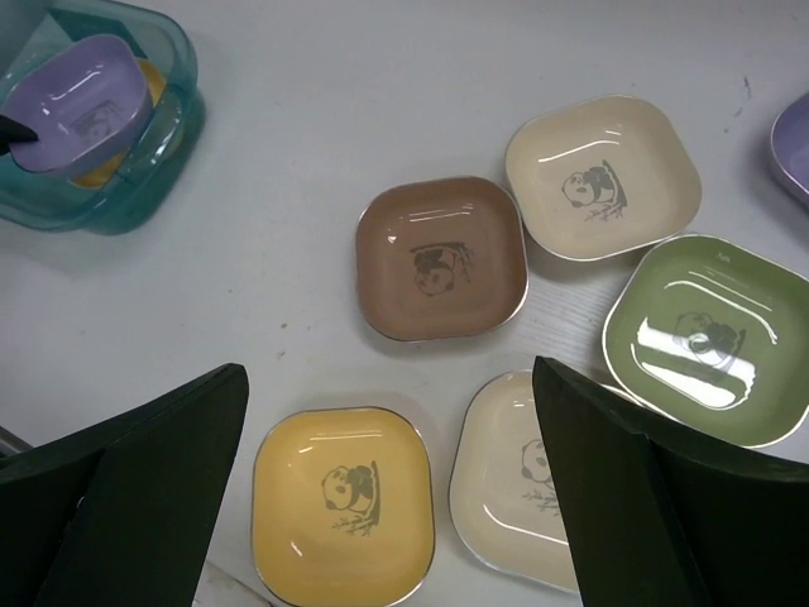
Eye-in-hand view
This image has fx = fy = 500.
Sideways distance, fingertips to the cream plate at (602, 173), in millimetres? Positive means right. +183
To center the gripper on the yellow plate at (344, 534), go left or right? left
The green plate at (705, 338), left of the hand or right of it? right
After going 110 mm forward, am I still short of the green plate at (705, 338)? (yes/no) yes
